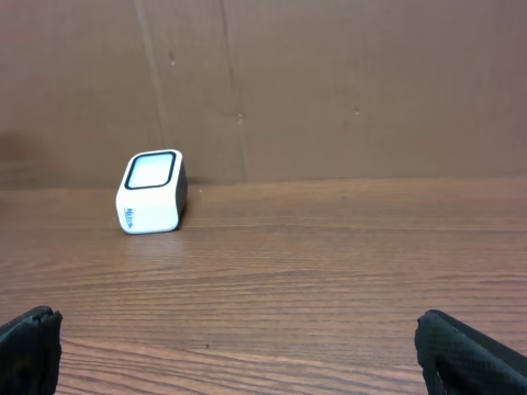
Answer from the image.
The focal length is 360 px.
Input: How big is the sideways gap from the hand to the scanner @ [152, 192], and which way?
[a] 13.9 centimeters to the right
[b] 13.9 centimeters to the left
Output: b
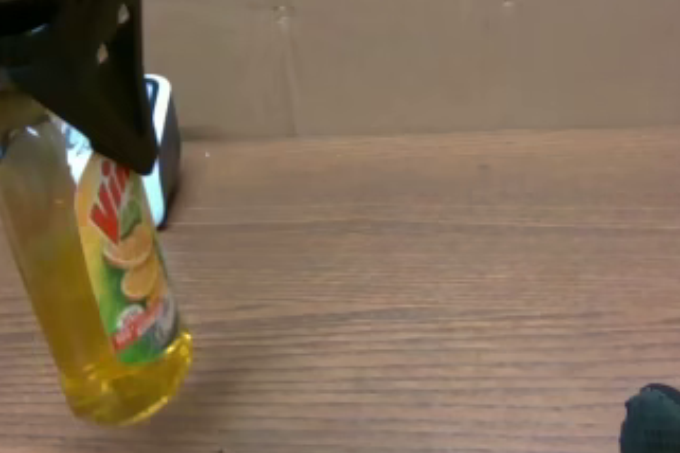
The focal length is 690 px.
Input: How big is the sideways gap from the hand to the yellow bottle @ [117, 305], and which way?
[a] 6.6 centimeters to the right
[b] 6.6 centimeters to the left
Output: b
